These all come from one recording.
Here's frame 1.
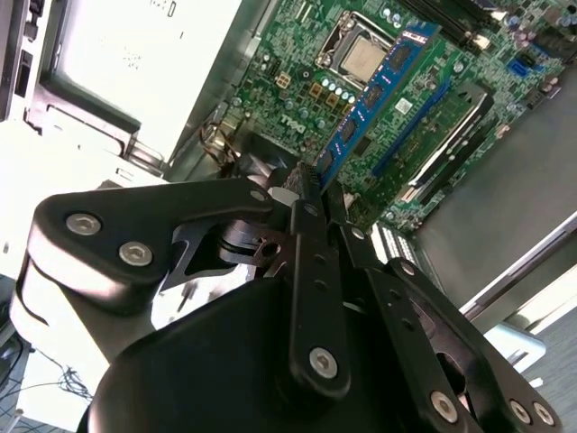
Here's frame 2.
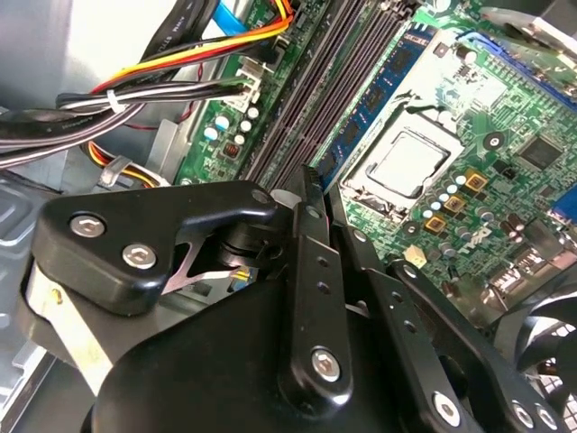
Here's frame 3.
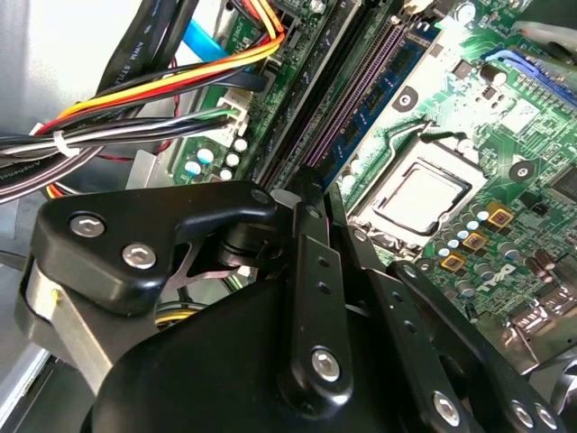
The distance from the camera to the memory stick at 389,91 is 14.0 cm.
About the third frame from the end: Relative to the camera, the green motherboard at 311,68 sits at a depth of 32.4 cm.
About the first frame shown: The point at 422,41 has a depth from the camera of 13.5 cm.
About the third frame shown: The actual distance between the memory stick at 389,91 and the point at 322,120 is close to 3.4 cm.
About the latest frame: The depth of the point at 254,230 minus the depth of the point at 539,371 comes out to -7.6 cm.
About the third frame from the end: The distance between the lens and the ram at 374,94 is 14.9 cm.
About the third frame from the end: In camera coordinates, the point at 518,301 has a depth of 25.1 cm.
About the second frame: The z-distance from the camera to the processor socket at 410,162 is 21.2 cm.
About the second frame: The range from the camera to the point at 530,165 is 21.6 cm.
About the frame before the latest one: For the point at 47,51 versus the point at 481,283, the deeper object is the point at 481,283.
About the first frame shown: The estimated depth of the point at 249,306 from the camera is 8.0 cm.
